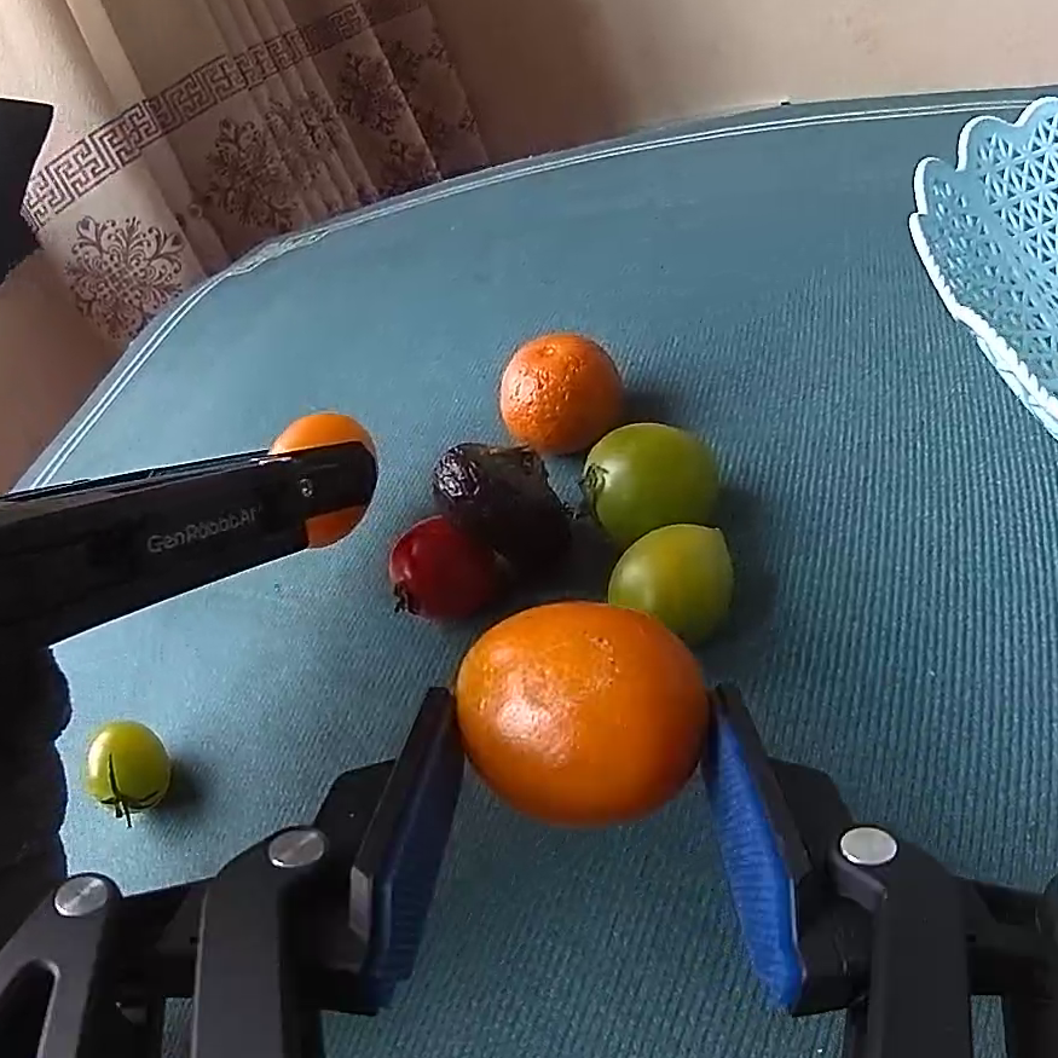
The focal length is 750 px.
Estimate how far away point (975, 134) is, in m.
0.189
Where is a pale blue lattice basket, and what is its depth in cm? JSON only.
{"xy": [1011, 276], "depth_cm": 19.1}
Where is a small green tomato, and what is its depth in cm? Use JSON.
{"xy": [127, 764], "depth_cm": 18.5}
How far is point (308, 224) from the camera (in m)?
0.769
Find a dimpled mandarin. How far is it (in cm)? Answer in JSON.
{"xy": [559, 391], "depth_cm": 22.4}
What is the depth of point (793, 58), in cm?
112.2
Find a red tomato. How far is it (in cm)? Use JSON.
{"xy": [444, 567], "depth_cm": 19.6}
